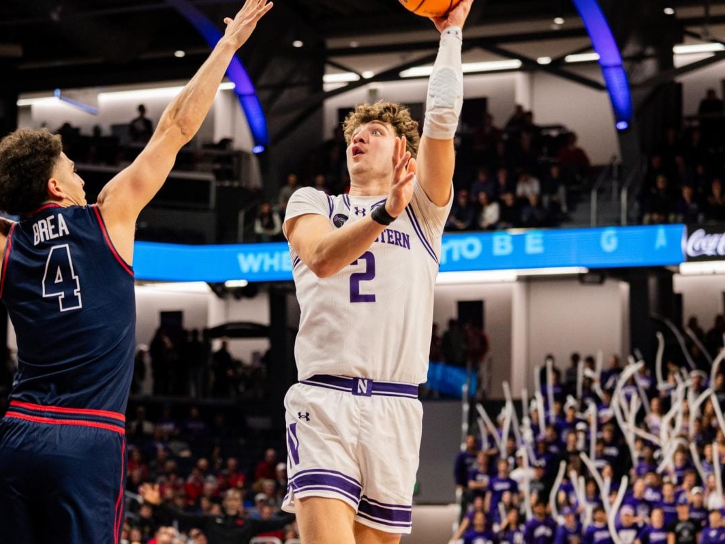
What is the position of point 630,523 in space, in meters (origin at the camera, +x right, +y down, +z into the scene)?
(3.81, 3.57, 16.38)

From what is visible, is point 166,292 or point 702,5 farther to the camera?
point 166,292

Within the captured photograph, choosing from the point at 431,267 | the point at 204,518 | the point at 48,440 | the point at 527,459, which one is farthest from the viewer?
the point at 527,459

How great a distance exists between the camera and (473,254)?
23549mm

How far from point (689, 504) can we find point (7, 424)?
1381 cm

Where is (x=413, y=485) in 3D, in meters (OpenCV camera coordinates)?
(0.22, 0.91, 4.89)

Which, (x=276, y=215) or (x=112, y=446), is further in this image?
(x=276, y=215)

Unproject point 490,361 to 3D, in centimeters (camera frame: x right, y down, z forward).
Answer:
(325, 228, 2927)

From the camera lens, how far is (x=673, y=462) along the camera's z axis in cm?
1771

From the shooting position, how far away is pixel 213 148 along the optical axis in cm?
2954

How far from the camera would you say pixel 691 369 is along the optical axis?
22230 mm

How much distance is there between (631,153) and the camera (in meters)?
25.9

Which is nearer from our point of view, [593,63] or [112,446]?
[112,446]

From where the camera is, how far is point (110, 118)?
34.9 metres

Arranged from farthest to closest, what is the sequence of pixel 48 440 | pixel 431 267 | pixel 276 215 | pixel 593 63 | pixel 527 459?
pixel 593 63, pixel 276 215, pixel 527 459, pixel 431 267, pixel 48 440

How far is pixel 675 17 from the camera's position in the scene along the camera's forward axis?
2905 centimetres

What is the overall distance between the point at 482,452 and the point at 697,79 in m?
15.5

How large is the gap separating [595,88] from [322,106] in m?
8.65

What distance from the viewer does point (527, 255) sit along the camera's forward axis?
76.2 feet

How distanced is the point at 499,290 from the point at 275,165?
724cm

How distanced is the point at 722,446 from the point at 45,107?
24.4 metres

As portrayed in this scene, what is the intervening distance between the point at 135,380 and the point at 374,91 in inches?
439

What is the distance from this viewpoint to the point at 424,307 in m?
4.91
